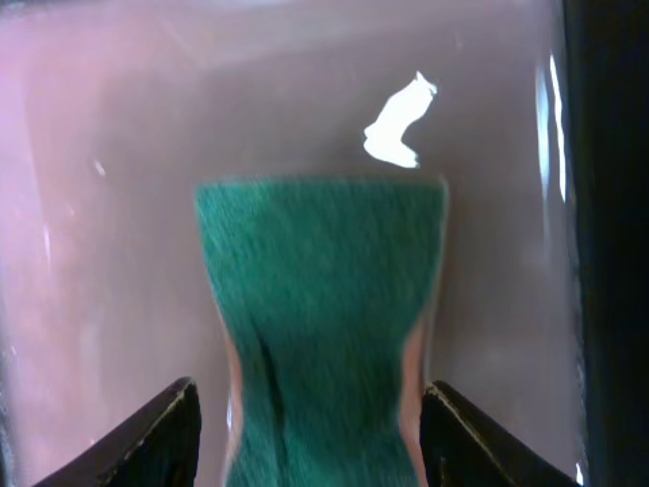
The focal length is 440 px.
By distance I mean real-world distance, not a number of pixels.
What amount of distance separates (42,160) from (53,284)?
0.037 m

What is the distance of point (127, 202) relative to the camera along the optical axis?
0.124m

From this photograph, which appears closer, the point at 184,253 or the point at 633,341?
the point at 633,341

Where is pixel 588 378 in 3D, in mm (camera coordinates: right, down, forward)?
(70, 36, 118)

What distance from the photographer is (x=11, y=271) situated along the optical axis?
12.8cm

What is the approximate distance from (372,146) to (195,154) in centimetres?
4.9

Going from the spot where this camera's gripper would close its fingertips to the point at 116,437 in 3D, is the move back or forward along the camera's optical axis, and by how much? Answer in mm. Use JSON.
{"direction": "back", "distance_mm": 29}

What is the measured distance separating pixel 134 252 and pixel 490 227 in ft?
0.325

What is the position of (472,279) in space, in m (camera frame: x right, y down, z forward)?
(0.039, 0.010, 0.119)

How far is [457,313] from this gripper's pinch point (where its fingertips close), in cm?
4.9

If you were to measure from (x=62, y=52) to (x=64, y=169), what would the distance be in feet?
0.108

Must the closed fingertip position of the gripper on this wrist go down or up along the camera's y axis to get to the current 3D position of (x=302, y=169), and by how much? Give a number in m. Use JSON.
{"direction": "up", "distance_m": 0.055}

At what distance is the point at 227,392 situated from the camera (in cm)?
12.7

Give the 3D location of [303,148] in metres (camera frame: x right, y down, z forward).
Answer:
(-0.006, -0.026, 0.119)

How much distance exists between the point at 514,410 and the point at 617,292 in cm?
4.1

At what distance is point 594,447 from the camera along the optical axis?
0.392 feet

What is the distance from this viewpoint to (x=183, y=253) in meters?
0.124

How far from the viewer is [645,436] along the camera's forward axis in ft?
0.337

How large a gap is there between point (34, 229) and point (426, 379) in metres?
0.122

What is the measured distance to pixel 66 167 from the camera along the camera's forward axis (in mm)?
124

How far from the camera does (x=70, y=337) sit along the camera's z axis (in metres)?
0.129

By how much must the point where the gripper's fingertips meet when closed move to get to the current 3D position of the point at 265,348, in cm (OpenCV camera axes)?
(-0.9, -1.2, 0.1)

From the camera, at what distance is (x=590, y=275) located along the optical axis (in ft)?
0.374
